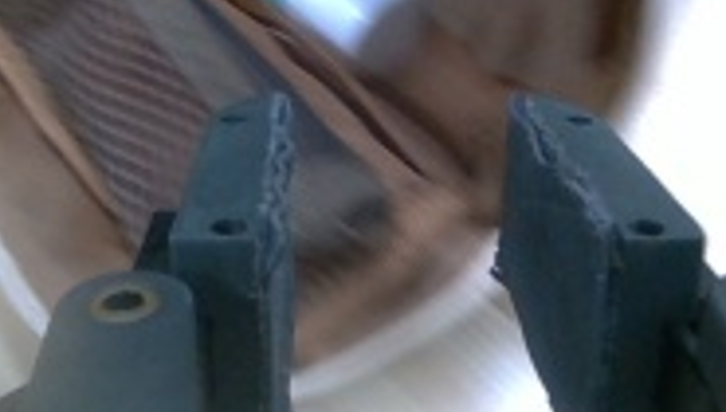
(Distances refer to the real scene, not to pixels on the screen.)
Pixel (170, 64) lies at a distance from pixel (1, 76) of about 63 mm.
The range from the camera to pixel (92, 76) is 194 mm.
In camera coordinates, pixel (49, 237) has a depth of 197 mm.
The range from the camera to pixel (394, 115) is 201 mm.
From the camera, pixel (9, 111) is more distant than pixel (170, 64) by 32 mm.
